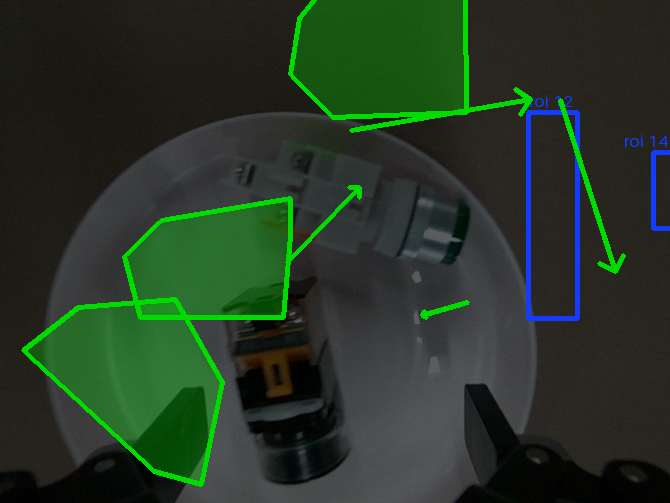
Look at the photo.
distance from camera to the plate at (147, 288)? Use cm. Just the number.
17.9
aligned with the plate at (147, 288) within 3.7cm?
No
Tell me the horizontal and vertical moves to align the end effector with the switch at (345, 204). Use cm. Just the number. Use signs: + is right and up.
0.5, 7.1
